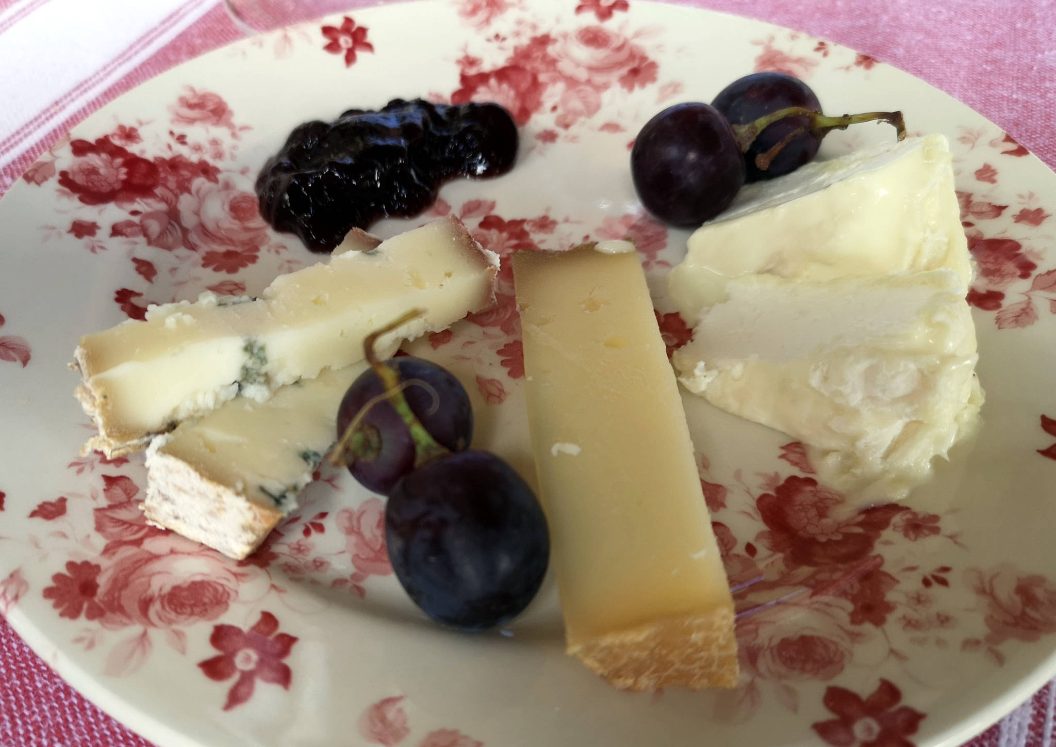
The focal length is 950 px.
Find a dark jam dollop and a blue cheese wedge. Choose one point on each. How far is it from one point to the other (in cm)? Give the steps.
Dark jam dollop: at (379, 166), depth ≈ 20.3 cm
Blue cheese wedge: at (274, 332), depth ≈ 16.4 cm
Gap in the image plane ≈ 3.9 cm
Depth gap = 20.3 − 16.4 = 3.9 cm
Straight-line distance = √(gap in the image plane² + depth gap²) = √(3.9² + 3.9²) = 5.5 cm
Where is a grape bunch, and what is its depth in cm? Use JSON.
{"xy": [442, 492], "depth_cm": 13.2}
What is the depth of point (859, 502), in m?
0.161
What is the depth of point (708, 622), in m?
0.133
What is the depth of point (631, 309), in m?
0.178
